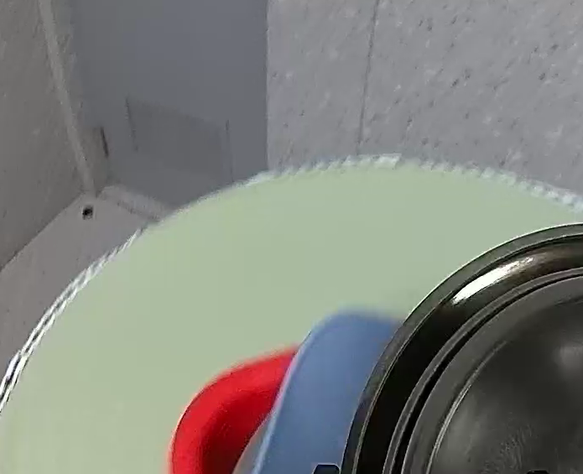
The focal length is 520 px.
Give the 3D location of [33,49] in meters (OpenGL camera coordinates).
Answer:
(-0.763, 0.552, -1.313)

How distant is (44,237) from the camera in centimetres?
175.0

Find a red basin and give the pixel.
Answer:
(206, 444)

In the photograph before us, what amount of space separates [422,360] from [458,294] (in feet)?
0.060

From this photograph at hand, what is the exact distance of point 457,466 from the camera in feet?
0.381

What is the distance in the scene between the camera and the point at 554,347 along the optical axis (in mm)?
123

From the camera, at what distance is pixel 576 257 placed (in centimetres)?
12.4

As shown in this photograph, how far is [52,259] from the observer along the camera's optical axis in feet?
5.538

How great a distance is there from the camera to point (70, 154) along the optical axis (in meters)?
1.629

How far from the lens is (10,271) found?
1.672m

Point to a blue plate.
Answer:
[299, 435]

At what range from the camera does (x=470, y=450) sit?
0.118m

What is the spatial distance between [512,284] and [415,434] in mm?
45

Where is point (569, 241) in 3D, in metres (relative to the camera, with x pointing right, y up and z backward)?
(0.072, 0.001, -0.124)
